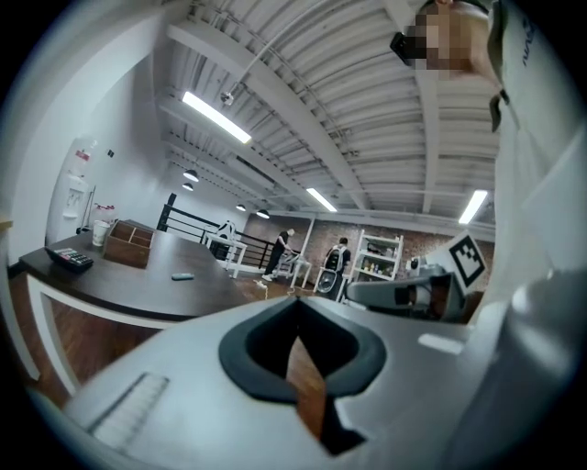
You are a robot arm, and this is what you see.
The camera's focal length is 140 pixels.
Q: Which is farther out, the point at [191, 307] or the knife located at [182, 276]?
A. the point at [191, 307]
B. the knife located at [182, 276]
A: B
Q: Can you estimate how far the point at [191, 307] is from the knife located at [182, 276]?
A. 0.11 m
B. 0.03 m
C. 0.19 m
D. 0.06 m
A: C
Q: How far back from the lens is the point at [364, 140]?
A. 1.83 m
B. 0.95 m
A: A
Q: What depth does the camera see the point at [396, 179] at?
A. 2.31 m
B. 1.13 m
C. 0.55 m
A: A
Q: Camera-to-point at [344, 134] range?
A. 3.83 m
B. 1.86 m
A: B
Q: depth of the point at [360, 246]
A. 1.89 m
B. 3.36 m
A: B
Q: Say whether the point at [247, 110] sits closer to the lens than the point at [234, 289] does.
A. No
B. Yes
A: A
